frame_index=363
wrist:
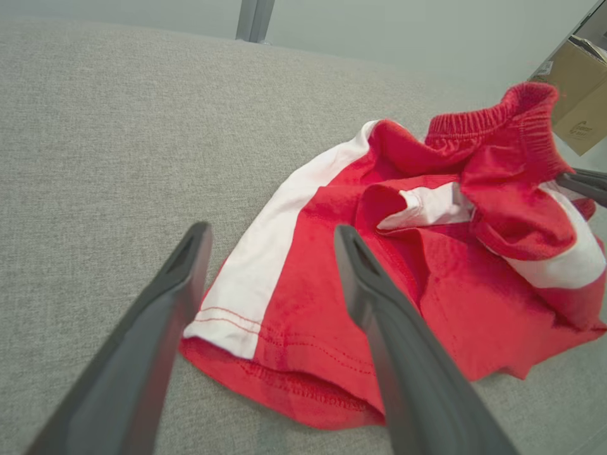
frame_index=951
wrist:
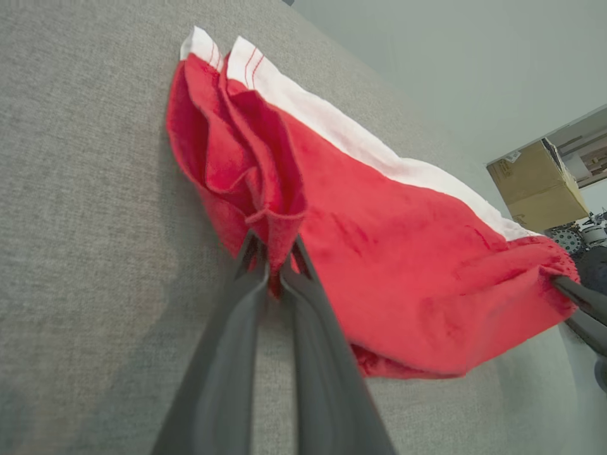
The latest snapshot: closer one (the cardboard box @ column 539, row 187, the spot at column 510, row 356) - the spot at column 510, row 356
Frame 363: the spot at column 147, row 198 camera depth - 167 mm
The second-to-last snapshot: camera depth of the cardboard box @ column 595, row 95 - 943 mm
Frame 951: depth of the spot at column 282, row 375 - 130 mm
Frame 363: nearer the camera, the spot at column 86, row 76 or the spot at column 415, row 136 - the spot at column 86, row 76
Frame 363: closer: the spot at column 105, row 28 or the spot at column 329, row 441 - the spot at column 329, row 441
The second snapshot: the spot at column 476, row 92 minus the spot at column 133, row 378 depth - 738 mm
